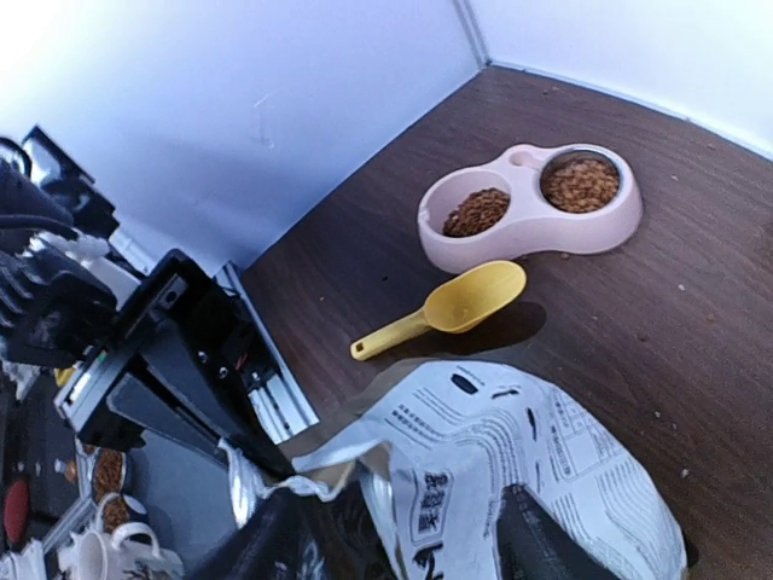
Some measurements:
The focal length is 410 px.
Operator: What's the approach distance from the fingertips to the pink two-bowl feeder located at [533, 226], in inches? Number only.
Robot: 15.8
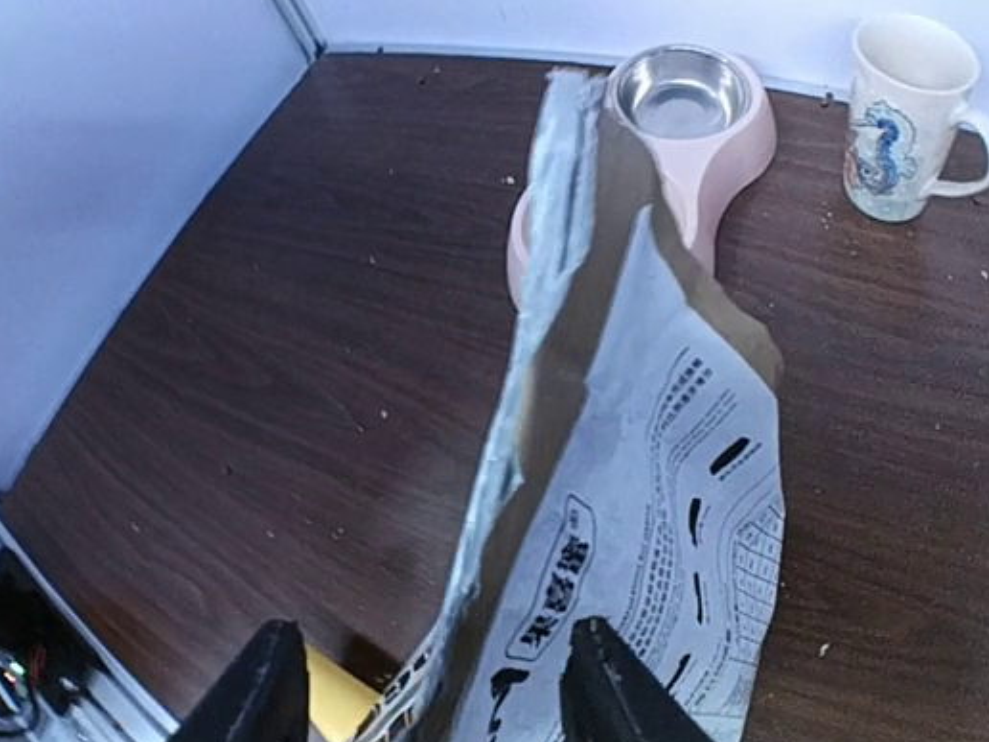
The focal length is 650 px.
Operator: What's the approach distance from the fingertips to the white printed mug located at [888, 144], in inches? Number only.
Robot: 12.2
